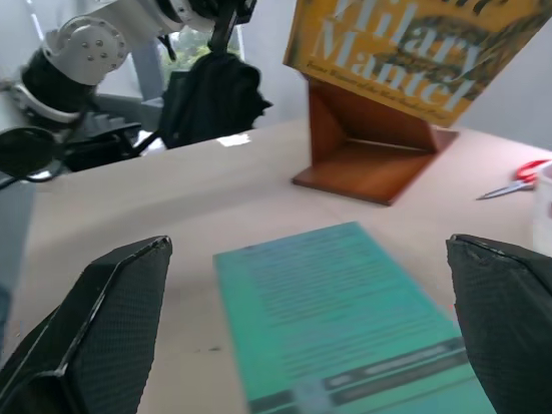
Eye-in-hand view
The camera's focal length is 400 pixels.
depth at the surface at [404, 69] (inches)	10
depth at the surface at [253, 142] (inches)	31
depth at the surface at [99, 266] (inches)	3
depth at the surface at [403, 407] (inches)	10
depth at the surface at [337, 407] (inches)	10
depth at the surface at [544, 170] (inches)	14
